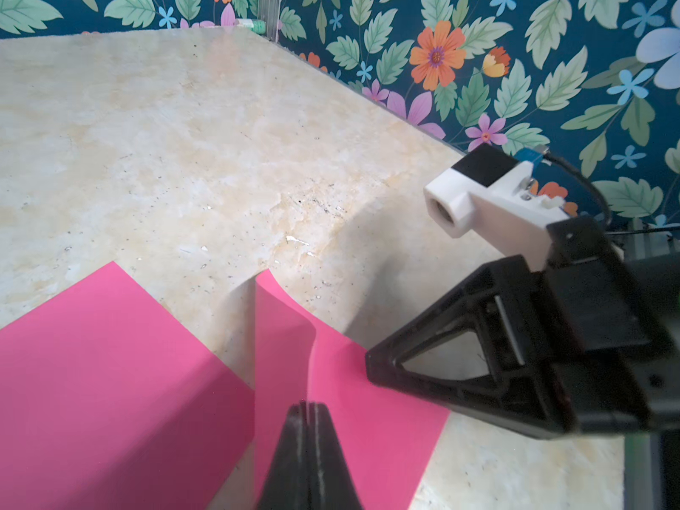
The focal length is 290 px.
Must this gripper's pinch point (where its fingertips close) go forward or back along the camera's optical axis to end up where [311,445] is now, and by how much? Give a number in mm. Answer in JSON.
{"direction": "back", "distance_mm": 22}

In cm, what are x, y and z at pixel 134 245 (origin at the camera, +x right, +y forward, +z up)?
(-15.2, 19.5, 0.6)

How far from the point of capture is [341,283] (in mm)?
231

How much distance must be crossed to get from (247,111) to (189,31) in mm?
260

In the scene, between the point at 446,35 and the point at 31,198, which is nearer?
the point at 31,198

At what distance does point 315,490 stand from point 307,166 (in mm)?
293

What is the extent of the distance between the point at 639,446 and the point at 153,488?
31.2cm

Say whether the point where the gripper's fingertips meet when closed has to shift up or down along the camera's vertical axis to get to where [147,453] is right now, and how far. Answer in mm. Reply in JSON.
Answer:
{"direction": "down", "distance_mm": 41}

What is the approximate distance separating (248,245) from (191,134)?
6.20 inches

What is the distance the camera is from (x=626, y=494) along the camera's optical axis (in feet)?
0.646

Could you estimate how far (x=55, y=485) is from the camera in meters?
0.113

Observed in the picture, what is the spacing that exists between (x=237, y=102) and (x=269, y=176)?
149 millimetres

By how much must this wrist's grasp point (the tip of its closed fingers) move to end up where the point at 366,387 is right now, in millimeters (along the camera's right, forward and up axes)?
(23, 57, -14)

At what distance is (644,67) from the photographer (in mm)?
397

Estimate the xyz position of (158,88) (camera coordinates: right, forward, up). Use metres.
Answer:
(-0.226, 0.332, 0.193)

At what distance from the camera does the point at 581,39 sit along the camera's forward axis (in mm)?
412

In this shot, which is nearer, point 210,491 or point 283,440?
point 283,440

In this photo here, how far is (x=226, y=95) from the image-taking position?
36.5cm

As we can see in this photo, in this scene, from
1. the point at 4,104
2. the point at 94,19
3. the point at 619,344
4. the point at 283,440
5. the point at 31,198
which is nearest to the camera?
the point at 283,440

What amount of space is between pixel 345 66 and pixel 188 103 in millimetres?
372

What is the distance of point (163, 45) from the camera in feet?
1.332

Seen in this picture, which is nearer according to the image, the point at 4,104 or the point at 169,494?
the point at 169,494

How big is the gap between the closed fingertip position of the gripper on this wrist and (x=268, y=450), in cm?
4.6

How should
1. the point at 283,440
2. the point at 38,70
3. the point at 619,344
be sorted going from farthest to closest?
1. the point at 38,70
2. the point at 619,344
3. the point at 283,440

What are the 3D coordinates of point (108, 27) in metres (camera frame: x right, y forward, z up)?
(-0.350, 0.396, 0.323)

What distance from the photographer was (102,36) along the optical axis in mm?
371

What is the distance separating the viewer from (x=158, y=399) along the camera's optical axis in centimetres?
14.5
